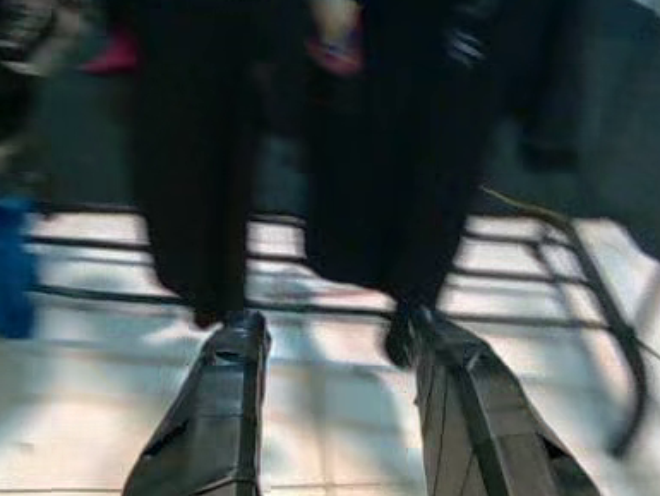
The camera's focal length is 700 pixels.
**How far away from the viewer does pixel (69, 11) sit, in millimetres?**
Around 665 mm

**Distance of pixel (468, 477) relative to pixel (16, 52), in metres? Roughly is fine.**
Around 0.65 m

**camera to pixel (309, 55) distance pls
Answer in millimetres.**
Around 669 mm

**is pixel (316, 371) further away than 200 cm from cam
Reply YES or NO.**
NO

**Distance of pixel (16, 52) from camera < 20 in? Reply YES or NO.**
NO

